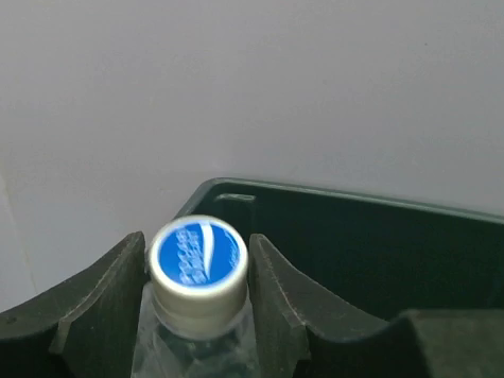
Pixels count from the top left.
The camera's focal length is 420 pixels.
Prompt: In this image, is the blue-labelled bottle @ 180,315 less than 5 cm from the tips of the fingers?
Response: yes

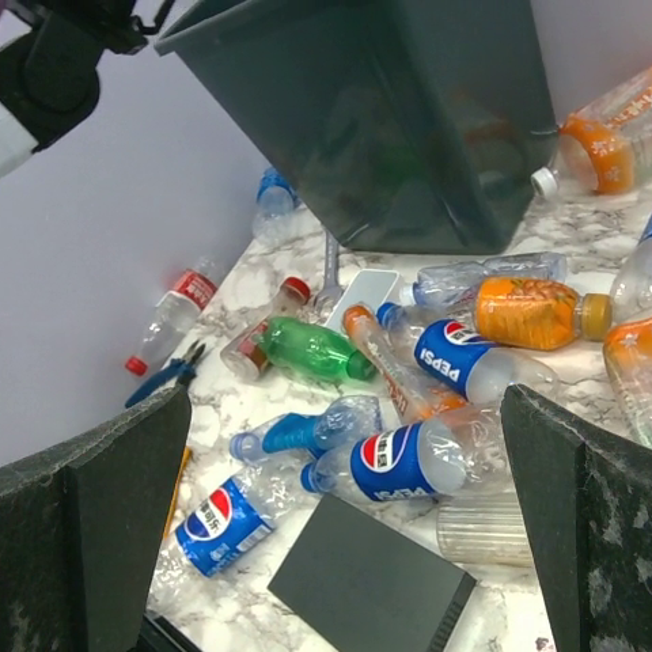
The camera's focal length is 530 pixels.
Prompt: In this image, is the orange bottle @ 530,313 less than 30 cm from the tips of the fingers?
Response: no

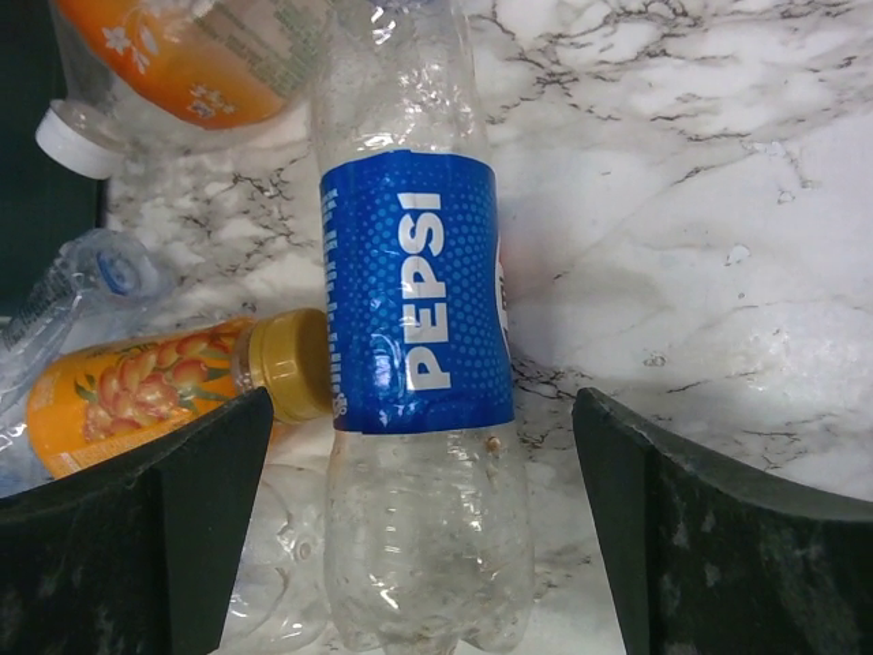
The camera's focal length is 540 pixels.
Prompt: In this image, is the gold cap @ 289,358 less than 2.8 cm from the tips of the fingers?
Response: no

